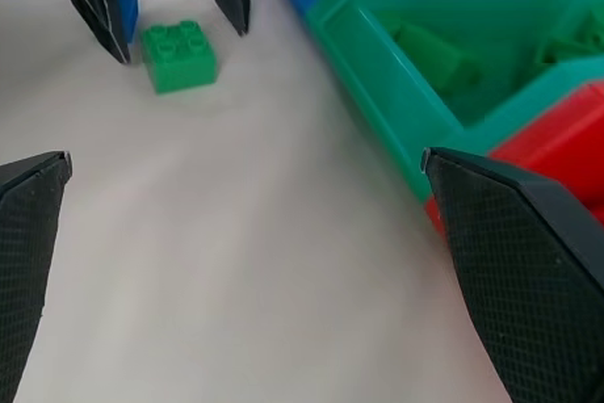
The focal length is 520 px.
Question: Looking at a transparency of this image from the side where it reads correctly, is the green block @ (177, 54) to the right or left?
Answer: left

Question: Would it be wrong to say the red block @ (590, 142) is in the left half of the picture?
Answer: yes

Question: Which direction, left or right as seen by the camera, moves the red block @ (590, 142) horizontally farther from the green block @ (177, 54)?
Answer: right

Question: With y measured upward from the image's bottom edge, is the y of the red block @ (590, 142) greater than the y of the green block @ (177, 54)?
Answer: no

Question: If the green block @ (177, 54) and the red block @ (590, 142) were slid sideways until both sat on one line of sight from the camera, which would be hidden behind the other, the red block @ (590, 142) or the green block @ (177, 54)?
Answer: the green block

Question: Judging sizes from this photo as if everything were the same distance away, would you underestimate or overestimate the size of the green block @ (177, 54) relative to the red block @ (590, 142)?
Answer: underestimate

